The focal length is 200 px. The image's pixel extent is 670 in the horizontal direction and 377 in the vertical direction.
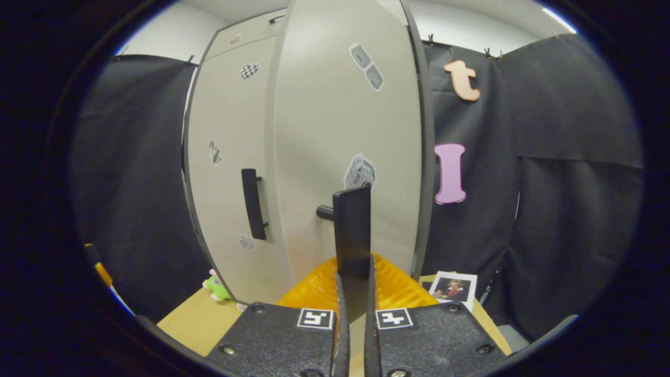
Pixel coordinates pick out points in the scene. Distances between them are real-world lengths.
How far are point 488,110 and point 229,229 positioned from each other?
118.5 cm

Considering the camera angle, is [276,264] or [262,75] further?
[276,264]

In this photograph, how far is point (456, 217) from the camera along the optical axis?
0.813 metres

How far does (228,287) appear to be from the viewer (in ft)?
1.499

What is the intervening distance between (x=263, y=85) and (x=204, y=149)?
0.200 meters

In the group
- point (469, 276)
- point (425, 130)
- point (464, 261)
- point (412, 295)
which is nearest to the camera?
point (412, 295)

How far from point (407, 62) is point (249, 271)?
602mm

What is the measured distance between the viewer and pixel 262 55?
0.963 ft

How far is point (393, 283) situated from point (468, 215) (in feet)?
3.128

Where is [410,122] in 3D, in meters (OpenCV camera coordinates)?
(0.114, -0.116, 0.265)

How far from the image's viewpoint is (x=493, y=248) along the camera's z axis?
2.626ft

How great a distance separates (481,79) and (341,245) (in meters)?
1.152

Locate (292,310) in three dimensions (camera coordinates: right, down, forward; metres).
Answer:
(-0.020, 0.060, 0.067)

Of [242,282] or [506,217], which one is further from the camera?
[506,217]

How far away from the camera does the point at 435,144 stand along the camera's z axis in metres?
0.767

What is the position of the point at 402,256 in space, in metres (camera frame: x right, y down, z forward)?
(0.121, 0.143, 0.320)

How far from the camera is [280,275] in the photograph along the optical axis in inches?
15.45

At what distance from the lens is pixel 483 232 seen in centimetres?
79.7

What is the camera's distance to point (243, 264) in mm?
405

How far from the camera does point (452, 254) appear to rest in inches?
33.63

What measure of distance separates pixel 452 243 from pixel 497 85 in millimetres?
1034

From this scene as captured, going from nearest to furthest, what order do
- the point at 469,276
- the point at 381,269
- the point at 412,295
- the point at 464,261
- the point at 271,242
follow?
the point at 412,295
the point at 381,269
the point at 271,242
the point at 469,276
the point at 464,261

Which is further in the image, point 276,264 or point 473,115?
point 473,115
